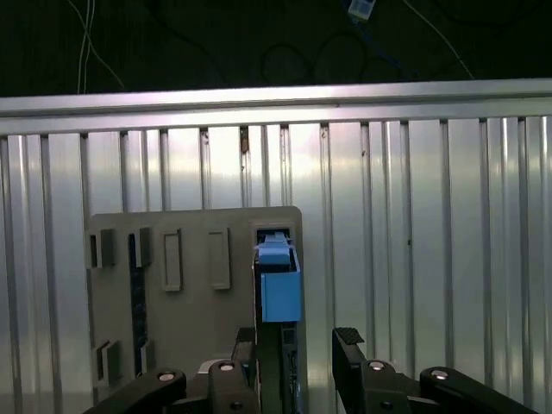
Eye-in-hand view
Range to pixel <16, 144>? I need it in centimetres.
33.8 centimetres

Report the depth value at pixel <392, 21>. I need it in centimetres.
116.4 centimetres

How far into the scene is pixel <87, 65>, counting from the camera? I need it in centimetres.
117.4 centimetres

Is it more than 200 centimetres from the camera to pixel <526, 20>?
no

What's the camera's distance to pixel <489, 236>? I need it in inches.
13.6 inches

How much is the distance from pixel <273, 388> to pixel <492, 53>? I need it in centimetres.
139.9 centimetres

